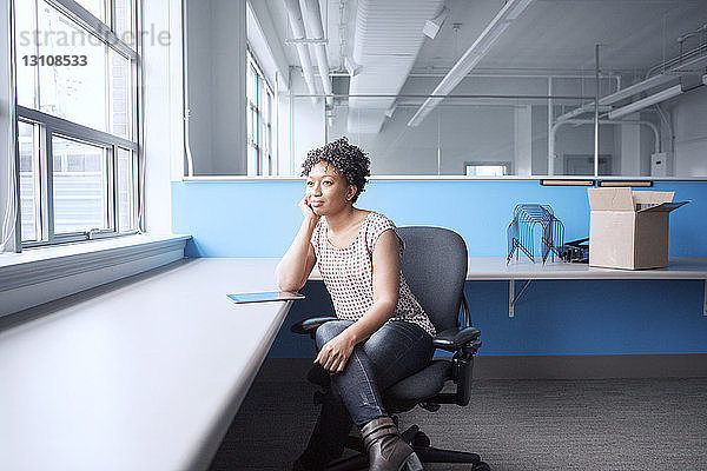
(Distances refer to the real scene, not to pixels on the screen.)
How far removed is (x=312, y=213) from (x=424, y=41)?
4.41 metres

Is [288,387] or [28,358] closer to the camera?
[28,358]

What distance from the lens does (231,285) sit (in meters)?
2.16

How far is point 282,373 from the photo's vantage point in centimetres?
321

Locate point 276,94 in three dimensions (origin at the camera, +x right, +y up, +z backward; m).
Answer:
(-0.74, 1.36, -6.25)

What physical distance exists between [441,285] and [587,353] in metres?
1.49

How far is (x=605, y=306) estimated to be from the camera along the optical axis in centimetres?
324

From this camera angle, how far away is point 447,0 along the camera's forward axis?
19.4 feet

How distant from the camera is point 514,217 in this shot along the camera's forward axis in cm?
313

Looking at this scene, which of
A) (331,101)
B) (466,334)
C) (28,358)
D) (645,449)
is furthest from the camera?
(331,101)

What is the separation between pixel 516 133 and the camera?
21.7 feet

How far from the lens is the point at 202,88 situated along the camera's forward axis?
3.47m

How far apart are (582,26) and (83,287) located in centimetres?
627

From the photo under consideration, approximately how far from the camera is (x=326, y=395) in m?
1.89

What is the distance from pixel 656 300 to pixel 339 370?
220cm

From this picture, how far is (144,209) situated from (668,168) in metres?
7.06

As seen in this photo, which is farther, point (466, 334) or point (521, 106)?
point (521, 106)

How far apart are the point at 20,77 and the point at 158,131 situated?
44.0 inches

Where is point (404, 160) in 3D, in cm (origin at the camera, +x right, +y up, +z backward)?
(49, 71, -620)

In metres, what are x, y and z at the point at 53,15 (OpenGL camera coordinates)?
(-1.08, 0.79, -2.33)

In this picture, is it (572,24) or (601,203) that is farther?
(572,24)

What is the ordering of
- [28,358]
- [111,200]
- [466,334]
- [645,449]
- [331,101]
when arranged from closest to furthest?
[28,358]
[466,334]
[645,449]
[111,200]
[331,101]

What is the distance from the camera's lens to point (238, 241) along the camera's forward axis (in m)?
3.14
